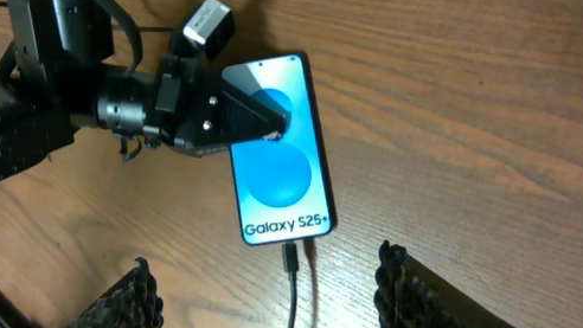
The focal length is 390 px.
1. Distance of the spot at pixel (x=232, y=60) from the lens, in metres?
Roughly 0.374 metres
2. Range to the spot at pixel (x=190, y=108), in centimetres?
Roughly 29.6 centimetres
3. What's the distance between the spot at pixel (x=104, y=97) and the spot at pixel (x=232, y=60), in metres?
Roughly 0.130 metres
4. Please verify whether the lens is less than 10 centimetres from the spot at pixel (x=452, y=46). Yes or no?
No
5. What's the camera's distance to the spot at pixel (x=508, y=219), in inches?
Roughly 10.7 inches
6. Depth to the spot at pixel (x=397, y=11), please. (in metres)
Roughly 0.306 metres
